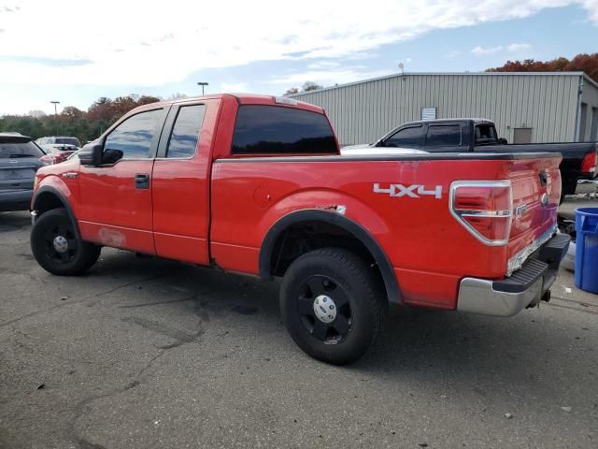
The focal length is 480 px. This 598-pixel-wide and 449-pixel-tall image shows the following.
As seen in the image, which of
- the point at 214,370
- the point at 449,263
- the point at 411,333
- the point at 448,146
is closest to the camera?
the point at 449,263

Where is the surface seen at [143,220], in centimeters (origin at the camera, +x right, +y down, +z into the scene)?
(-146, -4, 450)

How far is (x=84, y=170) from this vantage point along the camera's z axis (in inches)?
199

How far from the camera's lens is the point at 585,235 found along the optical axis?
16.0ft

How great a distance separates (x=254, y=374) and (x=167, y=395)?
59 cm

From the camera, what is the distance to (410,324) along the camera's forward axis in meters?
4.25

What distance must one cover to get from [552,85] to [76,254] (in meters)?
20.7

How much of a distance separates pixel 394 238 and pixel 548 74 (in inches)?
820

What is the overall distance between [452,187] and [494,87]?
20.6 meters

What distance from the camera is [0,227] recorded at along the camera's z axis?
9125mm

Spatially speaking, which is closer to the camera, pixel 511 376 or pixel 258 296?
pixel 511 376

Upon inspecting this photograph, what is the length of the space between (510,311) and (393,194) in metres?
0.94

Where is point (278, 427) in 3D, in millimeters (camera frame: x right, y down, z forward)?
(-113, 1146, 2705)

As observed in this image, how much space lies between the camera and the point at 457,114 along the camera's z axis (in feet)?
71.1

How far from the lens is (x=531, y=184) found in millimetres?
3164

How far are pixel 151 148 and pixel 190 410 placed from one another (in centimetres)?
254

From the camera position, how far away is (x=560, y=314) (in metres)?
4.44

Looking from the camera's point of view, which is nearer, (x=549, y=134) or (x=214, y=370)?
(x=214, y=370)

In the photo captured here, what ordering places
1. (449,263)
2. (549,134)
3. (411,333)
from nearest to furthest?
1. (449,263)
2. (411,333)
3. (549,134)

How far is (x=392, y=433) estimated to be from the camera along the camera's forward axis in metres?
2.65

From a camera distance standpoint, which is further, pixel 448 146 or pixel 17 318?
pixel 448 146

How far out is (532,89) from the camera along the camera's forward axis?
2041cm

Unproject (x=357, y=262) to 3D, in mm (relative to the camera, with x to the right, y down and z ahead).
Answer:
(396, 256, 3248)
